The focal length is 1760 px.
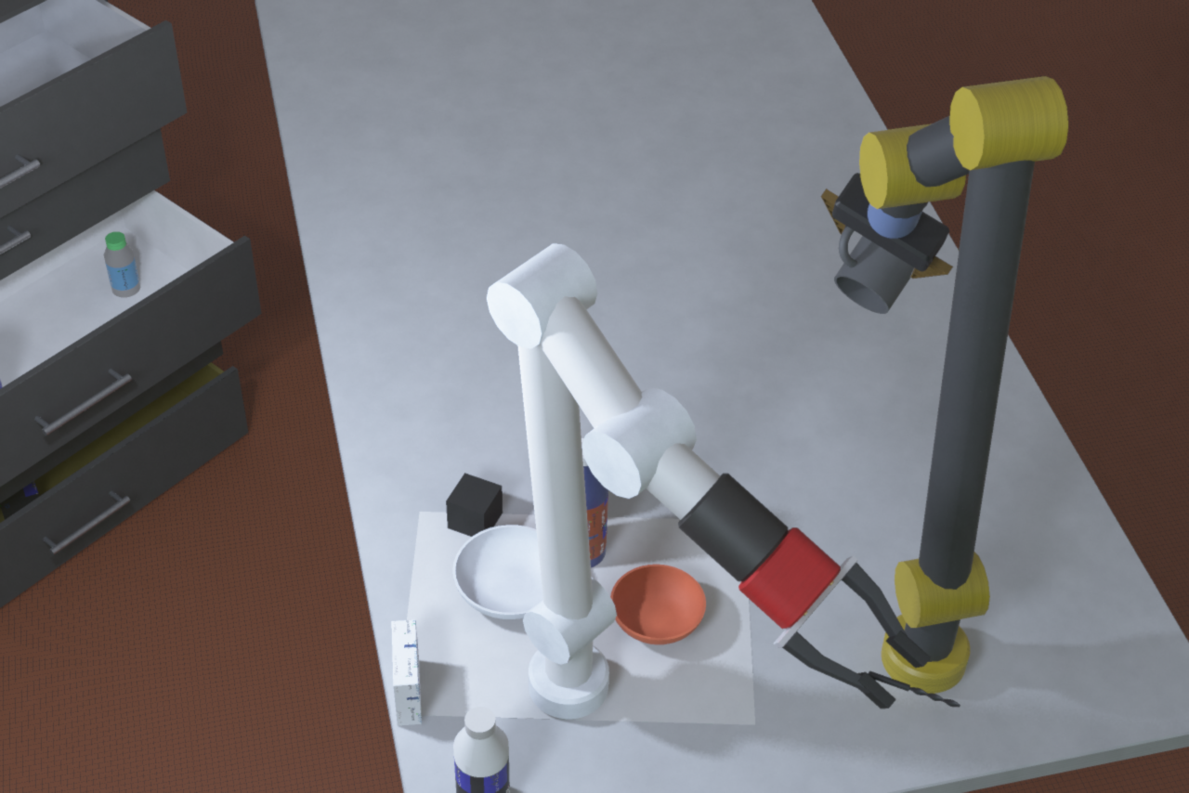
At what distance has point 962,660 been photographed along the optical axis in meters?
1.92

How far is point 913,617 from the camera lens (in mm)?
1858

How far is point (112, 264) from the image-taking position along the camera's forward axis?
2722 mm

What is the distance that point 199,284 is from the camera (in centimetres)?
260.6

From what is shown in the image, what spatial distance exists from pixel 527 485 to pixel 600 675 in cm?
31.9

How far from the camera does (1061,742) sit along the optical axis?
1892mm

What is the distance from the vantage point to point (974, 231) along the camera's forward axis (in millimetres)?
1586

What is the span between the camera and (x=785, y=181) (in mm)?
2566

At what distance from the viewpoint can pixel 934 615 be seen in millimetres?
1843

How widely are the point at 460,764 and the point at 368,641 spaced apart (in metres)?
1.01

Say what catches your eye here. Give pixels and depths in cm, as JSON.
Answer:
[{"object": "box", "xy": [406, 672], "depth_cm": 184.8}]

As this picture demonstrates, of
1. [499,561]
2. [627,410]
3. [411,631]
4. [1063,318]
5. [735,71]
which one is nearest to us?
[627,410]

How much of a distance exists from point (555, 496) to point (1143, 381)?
5.959ft

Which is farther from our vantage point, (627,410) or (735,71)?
(735,71)

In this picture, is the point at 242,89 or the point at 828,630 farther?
the point at 242,89

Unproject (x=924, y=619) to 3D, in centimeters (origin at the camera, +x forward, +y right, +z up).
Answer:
(184.3, 34.5, -23.3)

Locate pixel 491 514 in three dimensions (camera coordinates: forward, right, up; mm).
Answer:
(2067, -120, -139)

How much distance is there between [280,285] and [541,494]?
173.2 centimetres
